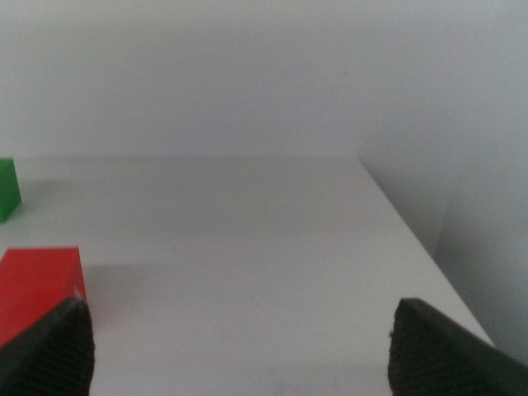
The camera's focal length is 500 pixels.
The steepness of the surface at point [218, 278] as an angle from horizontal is 0 degrees.
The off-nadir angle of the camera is 63 degrees.
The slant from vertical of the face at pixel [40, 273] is 87 degrees.
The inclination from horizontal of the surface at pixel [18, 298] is 87 degrees.
